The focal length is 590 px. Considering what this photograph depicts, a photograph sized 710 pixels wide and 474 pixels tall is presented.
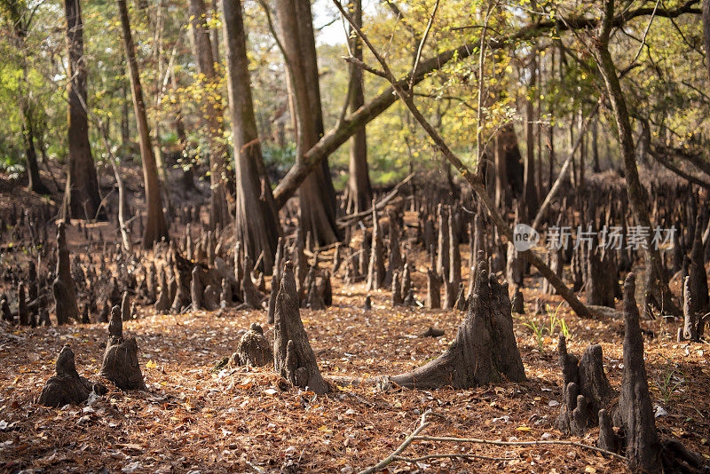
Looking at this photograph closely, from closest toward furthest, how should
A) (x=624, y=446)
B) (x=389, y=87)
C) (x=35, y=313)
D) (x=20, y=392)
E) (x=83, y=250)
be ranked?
(x=624, y=446), (x=20, y=392), (x=35, y=313), (x=389, y=87), (x=83, y=250)

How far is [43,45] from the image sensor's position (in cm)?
1119

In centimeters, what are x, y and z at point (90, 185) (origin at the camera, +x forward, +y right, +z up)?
(1630, -734, 144)

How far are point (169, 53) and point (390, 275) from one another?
10.3 m

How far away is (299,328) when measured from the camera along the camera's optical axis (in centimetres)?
379

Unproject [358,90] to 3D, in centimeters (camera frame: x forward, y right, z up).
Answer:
(1158, 6, 289)

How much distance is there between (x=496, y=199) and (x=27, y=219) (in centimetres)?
1076

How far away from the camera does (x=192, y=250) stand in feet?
31.5

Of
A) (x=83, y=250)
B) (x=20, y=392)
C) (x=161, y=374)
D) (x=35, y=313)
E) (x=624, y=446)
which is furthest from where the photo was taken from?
(x=83, y=250)

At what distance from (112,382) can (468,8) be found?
20.1 ft

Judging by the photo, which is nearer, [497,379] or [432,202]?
[497,379]

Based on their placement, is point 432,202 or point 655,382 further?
point 432,202

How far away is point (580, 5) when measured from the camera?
6.10m

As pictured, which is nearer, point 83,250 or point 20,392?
point 20,392

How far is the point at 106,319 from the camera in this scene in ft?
22.9

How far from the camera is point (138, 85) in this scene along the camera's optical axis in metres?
12.0

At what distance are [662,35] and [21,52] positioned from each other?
35.3 feet

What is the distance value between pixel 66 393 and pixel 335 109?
27555mm

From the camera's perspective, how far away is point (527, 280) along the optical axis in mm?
8258

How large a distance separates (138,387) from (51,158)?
20.2 m

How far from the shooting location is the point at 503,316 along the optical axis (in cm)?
389

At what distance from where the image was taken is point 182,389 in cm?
383

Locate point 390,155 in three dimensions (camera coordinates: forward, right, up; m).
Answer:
(23.67, 1.41, 3.27)
